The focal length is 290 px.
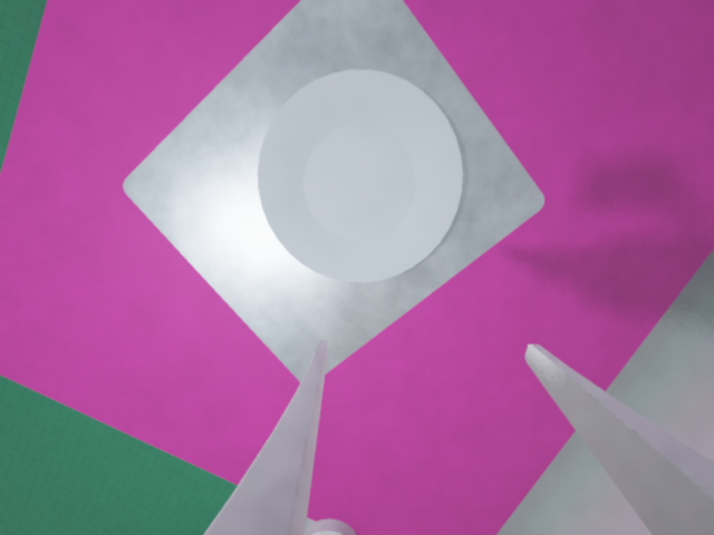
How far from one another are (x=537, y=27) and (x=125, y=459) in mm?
2070

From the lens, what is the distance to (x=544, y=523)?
1.522 feet

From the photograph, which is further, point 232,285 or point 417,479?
point 417,479

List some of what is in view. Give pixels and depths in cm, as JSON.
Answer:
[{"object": "plate", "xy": [359, 175], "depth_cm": 36.1}]

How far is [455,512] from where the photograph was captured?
1.466 feet

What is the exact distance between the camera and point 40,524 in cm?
146.6

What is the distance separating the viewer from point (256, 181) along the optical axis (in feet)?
1.22

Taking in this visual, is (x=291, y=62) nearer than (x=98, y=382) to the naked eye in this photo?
Yes

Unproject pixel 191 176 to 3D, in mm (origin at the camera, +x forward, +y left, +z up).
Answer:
(372, 215, 118)

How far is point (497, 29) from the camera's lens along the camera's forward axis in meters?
0.33

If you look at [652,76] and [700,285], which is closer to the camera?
[652,76]

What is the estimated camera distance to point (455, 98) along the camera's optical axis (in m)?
0.34

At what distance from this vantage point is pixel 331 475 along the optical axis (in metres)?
0.44

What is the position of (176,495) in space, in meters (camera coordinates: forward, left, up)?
(1.405, 0.882, -1.116)

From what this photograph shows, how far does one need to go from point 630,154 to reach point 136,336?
0.70 m

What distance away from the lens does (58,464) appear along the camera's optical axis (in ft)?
4.59

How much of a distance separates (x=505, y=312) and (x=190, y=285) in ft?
1.43

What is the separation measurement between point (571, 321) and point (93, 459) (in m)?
2.04
